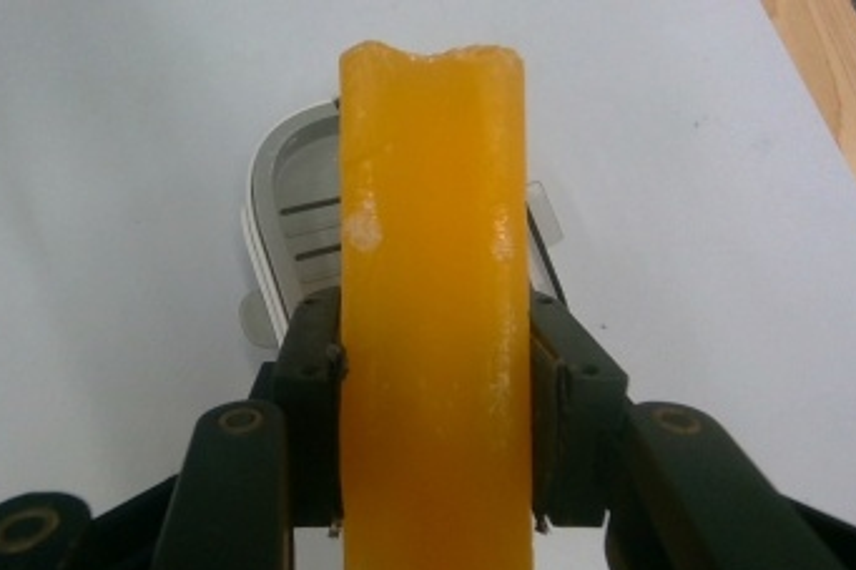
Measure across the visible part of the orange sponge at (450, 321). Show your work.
True size ~ 2.9 cm
Endpoints: (341, 323), (529, 321)
Apparent size = sqrt((529 - 341)**2 + (323 - 321)**2) = 188 px
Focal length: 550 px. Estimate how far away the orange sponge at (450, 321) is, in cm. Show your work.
Distance from the camera = focal length * true size / apparent size = 550 * 2.9 / 188 = 8.5 cm
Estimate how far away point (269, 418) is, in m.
0.07
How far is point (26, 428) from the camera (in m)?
0.21
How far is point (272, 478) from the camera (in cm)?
6.2
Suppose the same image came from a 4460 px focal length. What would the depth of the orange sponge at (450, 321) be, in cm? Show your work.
Distance from the camera = focal length * true size / apparent size = 4460 * 2.9 / 188 = 68.8 cm
